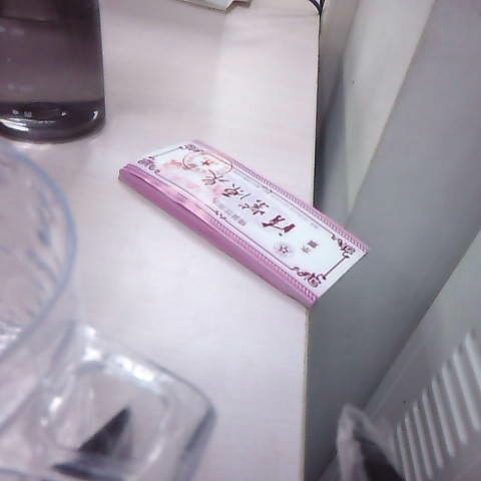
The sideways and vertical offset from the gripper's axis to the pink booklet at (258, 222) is 4 mm to the left and 27 mm down.
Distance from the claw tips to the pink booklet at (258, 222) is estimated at 151 mm.
